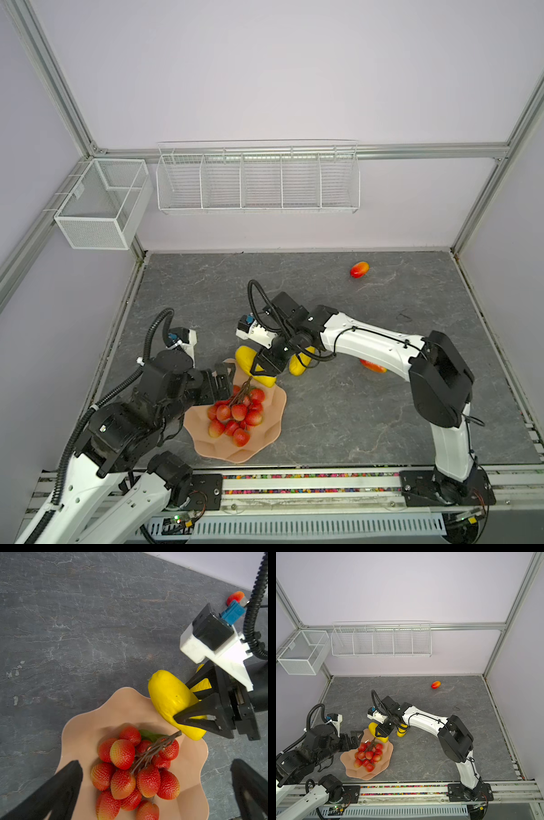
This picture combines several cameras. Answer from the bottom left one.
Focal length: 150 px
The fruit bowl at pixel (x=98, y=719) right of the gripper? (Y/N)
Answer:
N.
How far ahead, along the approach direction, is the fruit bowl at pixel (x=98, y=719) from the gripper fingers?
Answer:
Counting only the direction the gripper points, the fruit bowl at pixel (x=98, y=719) is ahead of the jaw tips by 14.3 cm.
